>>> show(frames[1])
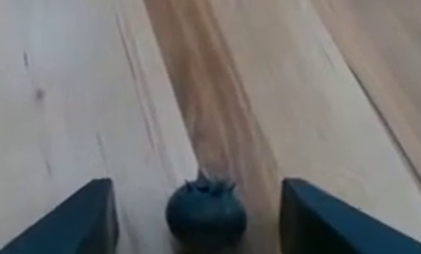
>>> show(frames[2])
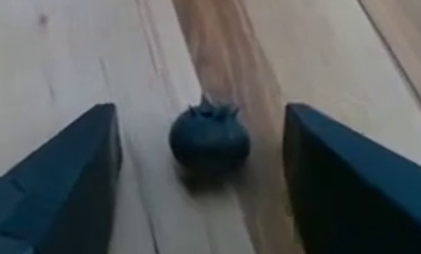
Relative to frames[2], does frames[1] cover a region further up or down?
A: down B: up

B

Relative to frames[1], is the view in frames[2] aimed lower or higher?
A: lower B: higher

A

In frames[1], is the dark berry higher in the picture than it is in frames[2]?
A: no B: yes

A

